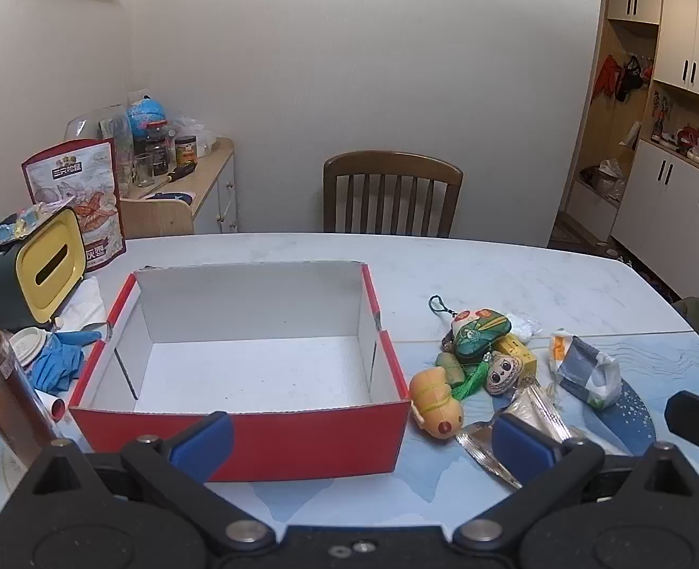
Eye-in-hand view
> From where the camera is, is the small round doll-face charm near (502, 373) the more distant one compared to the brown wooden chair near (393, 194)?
no
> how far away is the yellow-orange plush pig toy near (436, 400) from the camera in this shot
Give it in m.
0.373 metres
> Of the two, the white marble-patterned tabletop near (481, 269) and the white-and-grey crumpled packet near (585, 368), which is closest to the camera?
the white-and-grey crumpled packet
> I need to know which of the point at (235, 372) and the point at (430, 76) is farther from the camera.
the point at (430, 76)
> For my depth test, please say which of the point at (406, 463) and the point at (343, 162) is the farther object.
the point at (343, 162)
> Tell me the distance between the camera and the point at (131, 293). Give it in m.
0.399 metres
